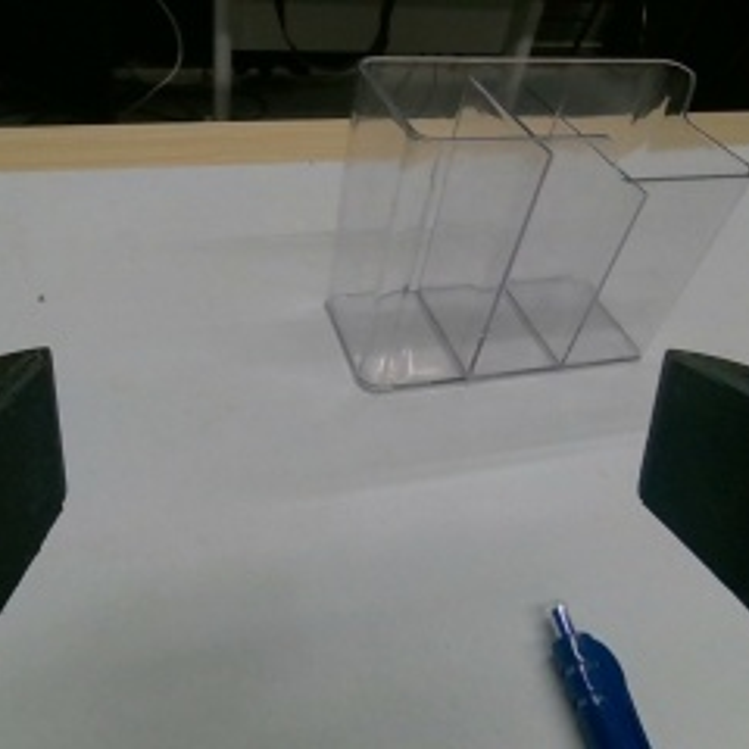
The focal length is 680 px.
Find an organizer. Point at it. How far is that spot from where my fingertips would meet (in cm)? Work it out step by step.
Where the fingertips would meet: pixel (370, 413), depth ≈ 11.2 cm
Organizer: pixel (541, 191), depth ≈ 21.2 cm
Forward = object depth − fingertip depth = 21.2 − 11.2 = 10.0 cm
Right of the fingertips ≈ 6.3 cm
Down from the fingertips ≈ -6.4 cm
Total distance = √(forward² + right² + down²) = √(10.0² + 6.3² + (-6.4)²) = 13.4 cm
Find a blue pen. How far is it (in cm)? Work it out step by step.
Pixel: (582, 656)
Edge pixels: (565, 690), (620, 669)
Size in the image = √((620 − 565)² + (690 − 669)²) = 59 px
Real size ≈ 1.6 cm
Depth = focal length × real size ÷ size in the image = 680 × 1.6 ÷ 59 = 18.4 cm
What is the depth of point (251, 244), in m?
0.317
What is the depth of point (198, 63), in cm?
175.7
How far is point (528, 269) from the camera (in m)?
0.234
